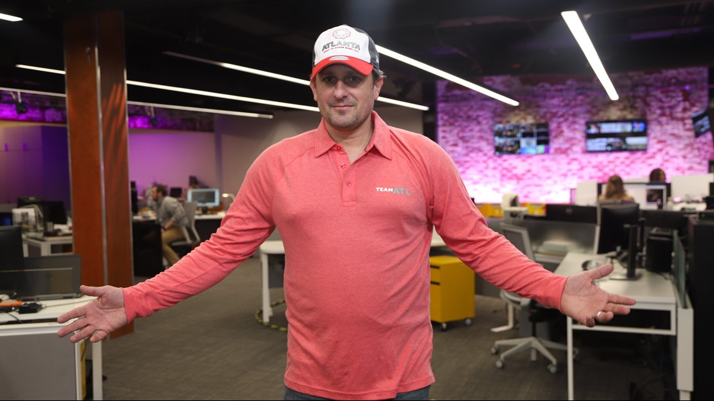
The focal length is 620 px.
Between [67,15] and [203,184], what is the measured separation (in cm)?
959

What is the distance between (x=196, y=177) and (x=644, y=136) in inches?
392

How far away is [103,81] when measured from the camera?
5699mm

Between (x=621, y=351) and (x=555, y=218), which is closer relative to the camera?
(x=621, y=351)

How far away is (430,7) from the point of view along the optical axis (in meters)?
6.05

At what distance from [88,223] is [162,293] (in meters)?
4.40

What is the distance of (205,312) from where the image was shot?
7.01 metres

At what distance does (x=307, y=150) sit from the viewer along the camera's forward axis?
1759mm

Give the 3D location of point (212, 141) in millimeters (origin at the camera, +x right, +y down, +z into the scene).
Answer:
(-3460, -1411, 14898)

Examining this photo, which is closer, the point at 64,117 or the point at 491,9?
the point at 491,9

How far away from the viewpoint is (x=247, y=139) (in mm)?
14344

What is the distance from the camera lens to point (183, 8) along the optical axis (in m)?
5.27

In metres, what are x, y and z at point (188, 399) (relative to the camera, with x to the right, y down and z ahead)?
(-1.14, 1.35, 4.23)

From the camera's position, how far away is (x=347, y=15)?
702 centimetres

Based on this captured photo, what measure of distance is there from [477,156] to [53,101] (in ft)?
29.0

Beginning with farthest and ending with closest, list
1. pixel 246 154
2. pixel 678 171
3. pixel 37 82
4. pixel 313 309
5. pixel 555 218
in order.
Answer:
pixel 246 154
pixel 678 171
pixel 37 82
pixel 555 218
pixel 313 309

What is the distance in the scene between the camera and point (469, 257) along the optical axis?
1780 mm

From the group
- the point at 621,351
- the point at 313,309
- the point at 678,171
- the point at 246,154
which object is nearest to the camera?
the point at 313,309

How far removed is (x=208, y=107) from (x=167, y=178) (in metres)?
3.64

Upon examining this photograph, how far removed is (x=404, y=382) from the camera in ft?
5.41

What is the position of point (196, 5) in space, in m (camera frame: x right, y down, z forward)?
(-1.32, -1.61, 5.12)

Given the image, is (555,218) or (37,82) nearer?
(555,218)

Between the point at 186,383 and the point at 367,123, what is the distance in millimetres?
3436
